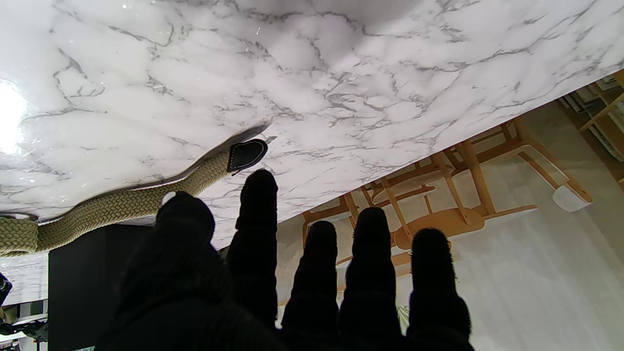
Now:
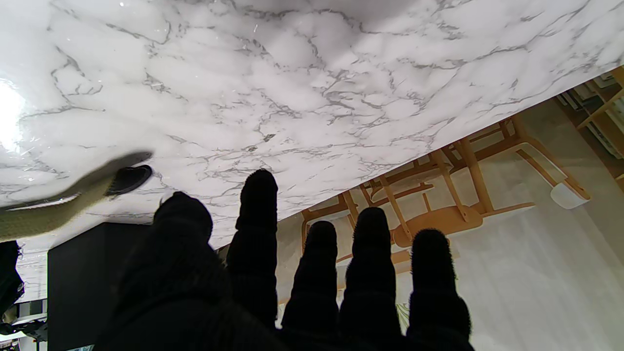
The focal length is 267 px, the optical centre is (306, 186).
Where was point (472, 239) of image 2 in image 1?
[473, 241]
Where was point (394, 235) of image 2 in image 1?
[394, 237]
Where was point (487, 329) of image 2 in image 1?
[488, 331]
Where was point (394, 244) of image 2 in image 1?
[394, 246]
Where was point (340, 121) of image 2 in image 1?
[342, 123]
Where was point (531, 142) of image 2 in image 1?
[533, 144]
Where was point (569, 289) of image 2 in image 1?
[571, 293]
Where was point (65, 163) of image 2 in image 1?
[67, 165]
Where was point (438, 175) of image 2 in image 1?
[440, 177]
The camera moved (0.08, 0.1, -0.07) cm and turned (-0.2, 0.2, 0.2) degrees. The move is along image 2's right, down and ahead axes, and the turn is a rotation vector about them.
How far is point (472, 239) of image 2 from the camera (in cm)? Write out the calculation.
In image 1: (473, 241)
Lens distortion: small
Without the rotation = (473, 241) rotated by (0.2, -0.2, -0.2) degrees = (472, 239)
Disparity in x = 472 - 472 = 0 px, too small to triangulate
Estimated depth ≈ 53.5 cm
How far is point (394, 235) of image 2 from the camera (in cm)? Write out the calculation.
In image 1: (394, 237)
Lens distortion: small
Without the rotation = (394, 237) rotated by (0.2, -0.2, -0.2) degrees = (393, 236)
Disparity in x = 393 - 394 = -1 px, too small to triangulate
Estimated depth ≈ 60.3 cm
